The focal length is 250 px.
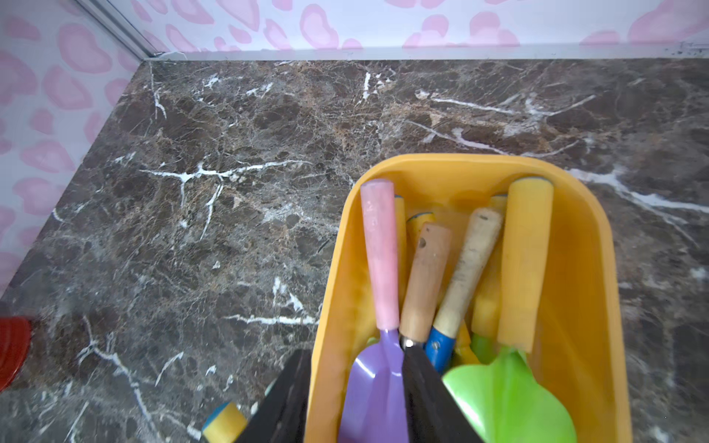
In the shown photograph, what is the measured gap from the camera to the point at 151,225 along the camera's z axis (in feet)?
1.111

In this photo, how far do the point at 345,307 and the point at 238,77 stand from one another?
37.3cm

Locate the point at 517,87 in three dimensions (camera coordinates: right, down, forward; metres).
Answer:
(0.171, -0.129, 0.255)

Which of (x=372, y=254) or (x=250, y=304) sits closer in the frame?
(x=372, y=254)

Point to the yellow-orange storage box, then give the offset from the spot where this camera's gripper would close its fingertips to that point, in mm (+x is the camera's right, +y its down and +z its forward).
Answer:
(575, 237), offset (145, -42, 66)

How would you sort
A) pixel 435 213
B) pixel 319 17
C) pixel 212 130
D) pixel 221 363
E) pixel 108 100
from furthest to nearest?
1. pixel 108 100
2. pixel 212 130
3. pixel 319 17
4. pixel 221 363
5. pixel 435 213

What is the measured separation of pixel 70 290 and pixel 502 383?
51.4 centimetres

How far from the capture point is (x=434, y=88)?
28.2 cm

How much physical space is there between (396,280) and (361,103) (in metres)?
0.215

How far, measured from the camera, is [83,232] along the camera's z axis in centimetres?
37.3

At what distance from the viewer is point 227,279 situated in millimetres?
279

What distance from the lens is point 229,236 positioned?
0.297 m

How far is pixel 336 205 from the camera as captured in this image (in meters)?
0.272

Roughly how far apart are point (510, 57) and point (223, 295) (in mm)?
397

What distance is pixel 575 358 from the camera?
0.483 ft

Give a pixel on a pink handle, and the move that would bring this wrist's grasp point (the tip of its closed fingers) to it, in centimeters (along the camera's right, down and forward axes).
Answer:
[379, 257], offset (2.0, -2.7, 8.4)

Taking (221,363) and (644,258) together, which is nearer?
(644,258)

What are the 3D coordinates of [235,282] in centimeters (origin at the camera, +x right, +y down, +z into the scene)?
(-12.8, 6.3, 27.6)

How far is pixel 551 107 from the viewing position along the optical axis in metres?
0.240
